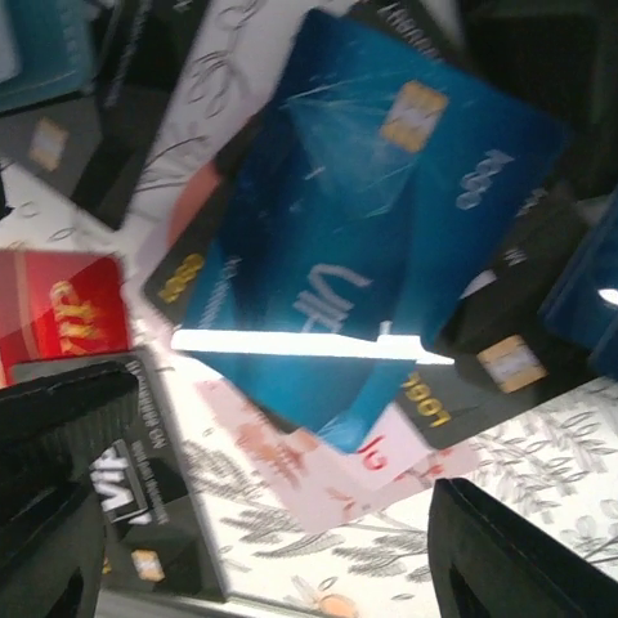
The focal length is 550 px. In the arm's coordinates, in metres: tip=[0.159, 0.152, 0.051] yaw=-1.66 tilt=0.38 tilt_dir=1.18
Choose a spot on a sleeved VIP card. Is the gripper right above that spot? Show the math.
Sleeved VIP card: pixel (401, 157)
Going straight down, the gripper lands at: (338, 400)
Gap right in the image ≈ 0.012 m
Gap up in the image ≈ 0.056 m
Image right, in the arm's axes = (cos(yaw), sin(yaw)) = (cos(-1.66), sin(-1.66)) = (-0.089, -0.996)
Image up, in the arm's axes = (-sin(yaw), cos(yaw)) = (0.996, -0.089)
Move = gap right · image right + gap up · image up = 0.012 · (-0.089, -0.996) + 0.056 · (0.996, -0.089) = (0.055, -0.017) m
Target = tip + move = (0.159, 0.152) + (0.055, -0.017) = (0.214, 0.135) m
Length of the move = √(0.055² + (-0.017)²) = 0.058 m
Lined up (within 0.02 m)? 0.058 ≥ 0.02, so no
